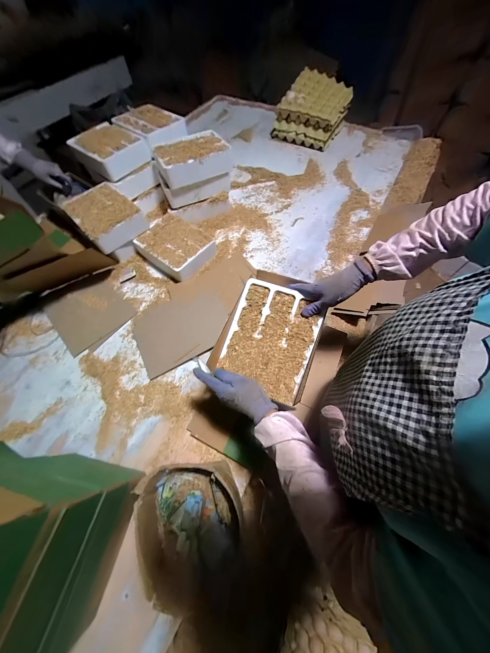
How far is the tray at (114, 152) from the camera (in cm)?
82.4
